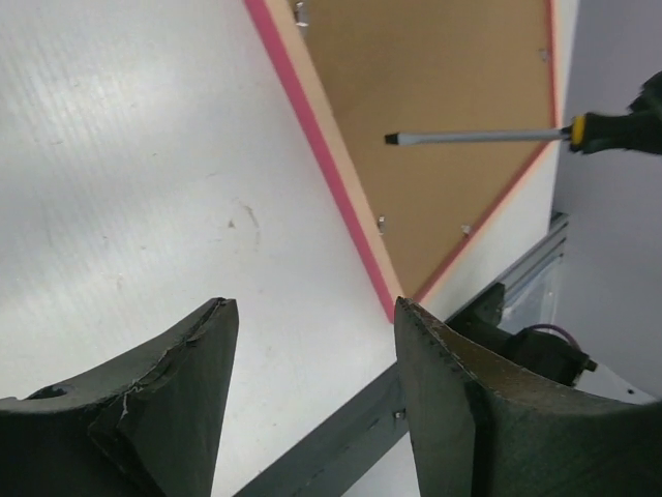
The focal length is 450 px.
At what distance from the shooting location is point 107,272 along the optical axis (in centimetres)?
24.4

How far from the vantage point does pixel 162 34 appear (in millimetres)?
229

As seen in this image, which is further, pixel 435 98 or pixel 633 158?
pixel 633 158

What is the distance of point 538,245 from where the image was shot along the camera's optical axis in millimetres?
692

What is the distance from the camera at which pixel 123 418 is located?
0.062 m

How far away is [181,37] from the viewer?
235mm

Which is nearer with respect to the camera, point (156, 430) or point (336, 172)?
point (156, 430)

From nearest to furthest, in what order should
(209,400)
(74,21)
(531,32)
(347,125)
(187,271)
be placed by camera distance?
(209,400) → (74,21) → (187,271) → (347,125) → (531,32)

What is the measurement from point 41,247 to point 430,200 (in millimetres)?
321

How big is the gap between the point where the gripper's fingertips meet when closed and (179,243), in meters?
0.151

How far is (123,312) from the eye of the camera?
25.7 cm

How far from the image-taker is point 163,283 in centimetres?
27.0

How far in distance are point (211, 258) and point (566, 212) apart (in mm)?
665

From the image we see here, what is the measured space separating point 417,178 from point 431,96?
7.1cm

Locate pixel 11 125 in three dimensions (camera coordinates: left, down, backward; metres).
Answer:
(0.147, -0.056, -0.195)

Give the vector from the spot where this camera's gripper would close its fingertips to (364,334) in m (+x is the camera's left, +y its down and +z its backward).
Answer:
(-0.039, 0.065, -0.286)

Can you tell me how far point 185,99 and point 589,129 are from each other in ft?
0.704

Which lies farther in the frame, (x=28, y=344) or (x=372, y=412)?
(x=372, y=412)

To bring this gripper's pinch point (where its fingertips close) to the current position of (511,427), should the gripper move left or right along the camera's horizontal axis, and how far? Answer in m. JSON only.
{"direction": "right", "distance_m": 0.031}

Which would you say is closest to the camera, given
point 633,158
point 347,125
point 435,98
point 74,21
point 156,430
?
point 156,430

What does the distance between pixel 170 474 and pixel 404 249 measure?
352 millimetres

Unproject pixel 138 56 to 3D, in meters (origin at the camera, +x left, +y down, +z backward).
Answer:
(0.101, -0.099, -0.223)

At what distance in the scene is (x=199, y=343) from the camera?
99mm

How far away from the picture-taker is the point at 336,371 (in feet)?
1.380

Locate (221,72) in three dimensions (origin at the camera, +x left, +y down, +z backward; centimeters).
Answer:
(6.5, -10.3, -25.7)

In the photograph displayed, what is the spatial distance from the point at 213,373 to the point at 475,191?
1.373ft

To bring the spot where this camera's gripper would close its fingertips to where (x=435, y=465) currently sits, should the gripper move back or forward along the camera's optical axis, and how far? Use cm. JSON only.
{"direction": "back", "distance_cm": 5.5}
